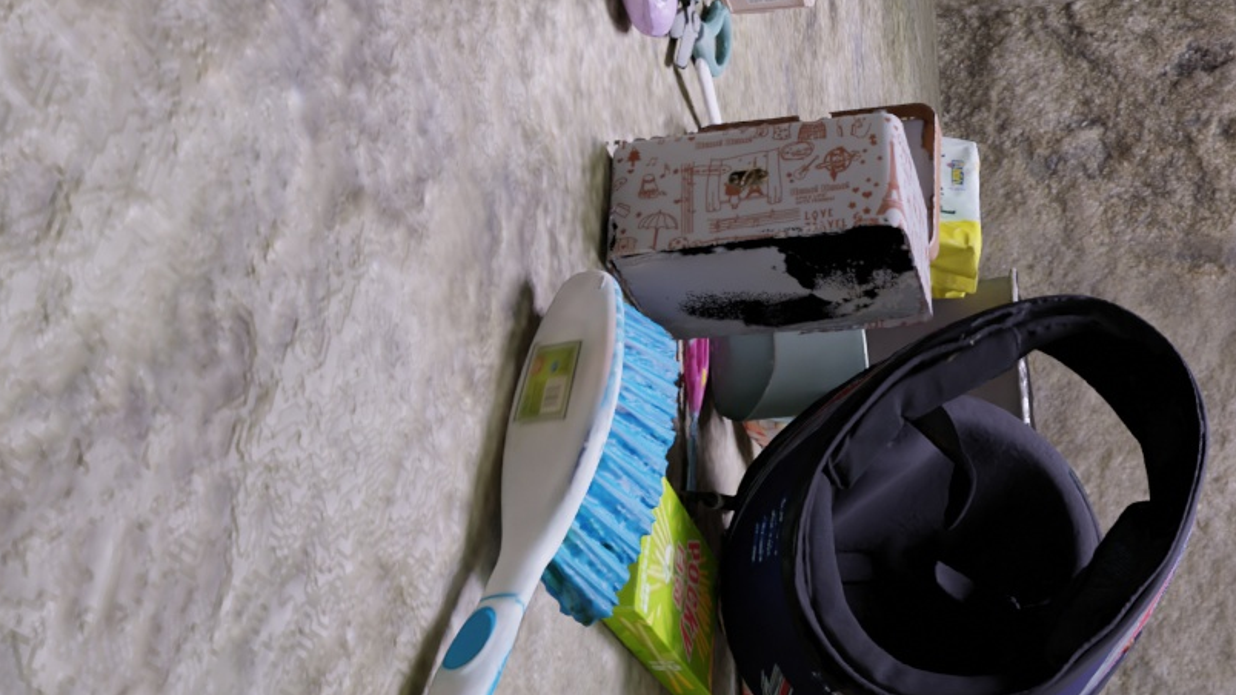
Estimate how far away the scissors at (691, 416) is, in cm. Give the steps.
Edge pixels: (693, 339), (693, 498)
Actual size across the view ≈ 10.5 cm
Size in pixels = 498 - 339 = 159 px
Focal length ≈ 1410 px
Distance from the camera = focal length · actual size / size in pixels = 1410 · 10.5 / 159 = 93.1 cm
